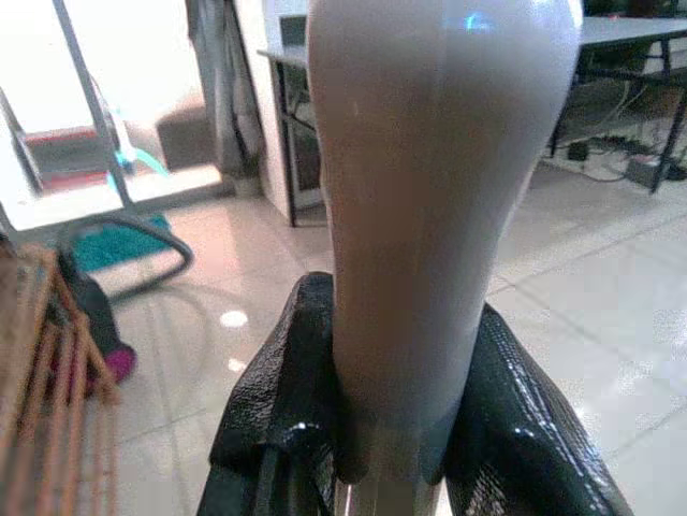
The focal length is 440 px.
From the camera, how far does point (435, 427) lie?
63 mm

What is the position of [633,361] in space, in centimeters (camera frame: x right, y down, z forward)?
(67.7, 24.3, 103.5)

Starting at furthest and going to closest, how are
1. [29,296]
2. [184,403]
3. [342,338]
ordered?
[184,403]
[29,296]
[342,338]

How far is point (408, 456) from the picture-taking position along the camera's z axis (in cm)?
6.5

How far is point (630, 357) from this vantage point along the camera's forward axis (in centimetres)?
104.5

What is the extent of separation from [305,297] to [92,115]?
188.2 centimetres

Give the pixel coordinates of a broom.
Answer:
(440, 194)

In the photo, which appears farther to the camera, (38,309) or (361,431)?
(38,309)

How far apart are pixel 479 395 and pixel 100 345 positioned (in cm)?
113.6

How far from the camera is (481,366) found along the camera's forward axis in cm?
6.4

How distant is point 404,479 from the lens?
0.227ft

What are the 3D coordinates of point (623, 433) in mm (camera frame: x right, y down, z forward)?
(560, 354, 890)

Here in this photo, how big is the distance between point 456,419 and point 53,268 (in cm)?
97.1

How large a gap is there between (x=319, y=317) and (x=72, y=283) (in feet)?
3.689

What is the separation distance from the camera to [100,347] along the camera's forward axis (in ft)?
3.338

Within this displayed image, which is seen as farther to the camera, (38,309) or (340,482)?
(38,309)

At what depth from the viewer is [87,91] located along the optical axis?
5.193ft

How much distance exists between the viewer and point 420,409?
60 mm
